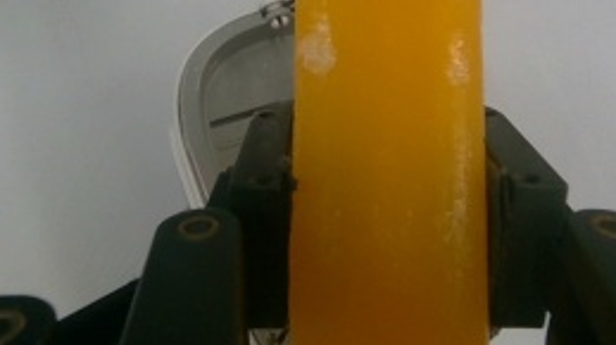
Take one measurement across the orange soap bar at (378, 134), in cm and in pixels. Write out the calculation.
Physical size ≈ 2.8 cm
Edges: (296, 134), (481, 134)
Apparent size = 481 − 296 = 185 px
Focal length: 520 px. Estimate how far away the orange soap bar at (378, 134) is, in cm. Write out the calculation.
Distance = focal length × physical size ÷ apparent size = 520 × 2.8 ÷ 185 = 7.9 cm
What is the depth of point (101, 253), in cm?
20.1
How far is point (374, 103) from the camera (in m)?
0.079
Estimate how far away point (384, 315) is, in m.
0.076
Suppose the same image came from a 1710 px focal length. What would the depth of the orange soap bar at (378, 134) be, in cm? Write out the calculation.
Distance = focal length × physical size ÷ apparent size = 1710 × 2.8 ÷ 185 = 25.9 cm
